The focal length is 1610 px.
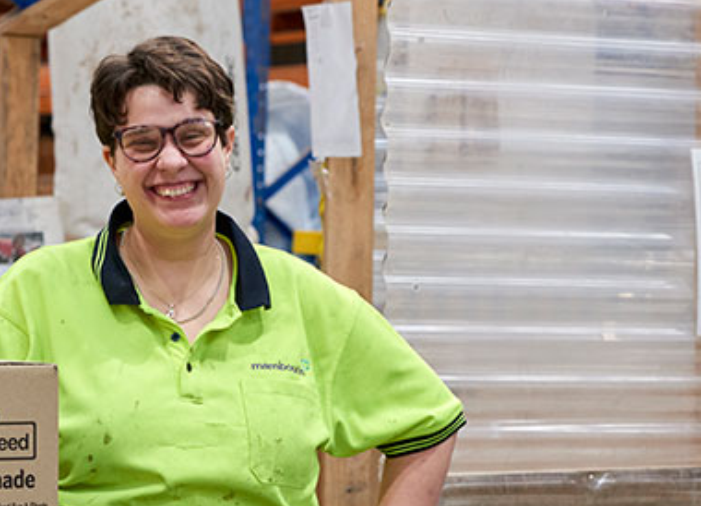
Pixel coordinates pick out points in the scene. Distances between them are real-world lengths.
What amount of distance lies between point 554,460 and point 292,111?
385 centimetres

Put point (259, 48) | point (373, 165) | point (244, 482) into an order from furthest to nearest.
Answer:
point (259, 48) > point (373, 165) > point (244, 482)

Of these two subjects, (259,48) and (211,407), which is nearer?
(211,407)

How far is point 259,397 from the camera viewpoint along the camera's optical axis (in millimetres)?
2316

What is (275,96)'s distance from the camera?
24.4 ft

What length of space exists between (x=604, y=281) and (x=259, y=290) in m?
1.66

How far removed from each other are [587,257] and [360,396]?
1.50 meters

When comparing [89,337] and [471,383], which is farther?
[471,383]

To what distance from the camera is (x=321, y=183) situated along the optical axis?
361cm

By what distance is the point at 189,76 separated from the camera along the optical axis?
92.5 inches

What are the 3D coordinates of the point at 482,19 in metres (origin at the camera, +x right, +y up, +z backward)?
(0.31, 0.54, -3.75)

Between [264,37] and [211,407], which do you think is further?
[264,37]

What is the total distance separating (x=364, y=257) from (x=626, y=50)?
2.93 ft

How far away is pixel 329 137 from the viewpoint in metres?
3.49

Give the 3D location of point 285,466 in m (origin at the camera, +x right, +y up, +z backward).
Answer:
(-0.09, -0.31, -2.31)

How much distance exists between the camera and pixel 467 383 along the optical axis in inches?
148

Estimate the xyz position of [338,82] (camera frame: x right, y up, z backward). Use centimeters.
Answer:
(-3, 37, -349)

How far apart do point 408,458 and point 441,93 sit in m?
1.35

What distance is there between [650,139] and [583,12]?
0.35 meters

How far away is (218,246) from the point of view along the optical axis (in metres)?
2.52

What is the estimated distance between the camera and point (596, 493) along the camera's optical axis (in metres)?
3.80

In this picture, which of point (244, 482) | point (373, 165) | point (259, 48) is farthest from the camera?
point (259, 48)

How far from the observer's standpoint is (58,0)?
4296 millimetres
